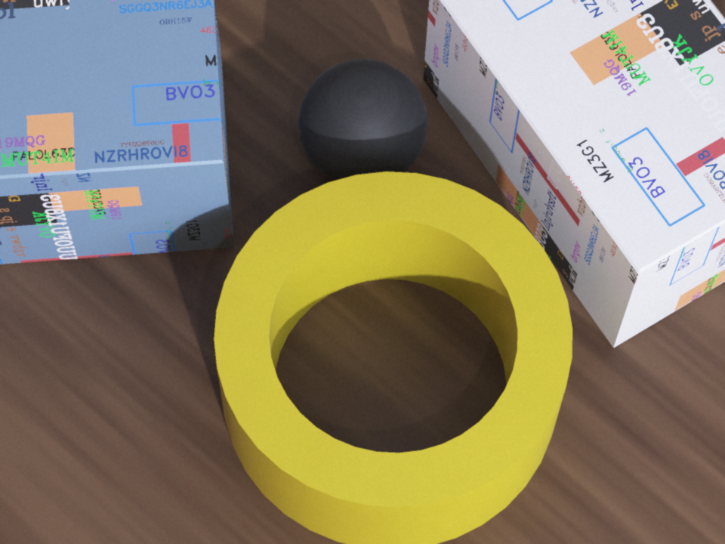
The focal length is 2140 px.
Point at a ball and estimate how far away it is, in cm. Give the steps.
Pixel: (362, 120)
Opposite edges: (299, 126), (425, 109)
Size in the image = √((425 - 299)² + (126 - 109)²) = 127 px
Physical size ≈ 4.2 cm
Depth = focal length × physical size / size in the image = 2140 × 4.2 / 127 = 70.8 cm
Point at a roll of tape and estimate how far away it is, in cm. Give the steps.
Pixel: (413, 248)
Opposite edges: (216, 357), (571, 357)
Size in the image = 571 - 216 = 355 px
Physical size ≈ 10.8 cm
Depth = focal length × physical size / size in the image = 2140 × 10.8 / 355 = 65.1 cm
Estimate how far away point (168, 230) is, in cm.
69.7
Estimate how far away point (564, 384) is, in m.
0.647
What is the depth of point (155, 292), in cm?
70.9
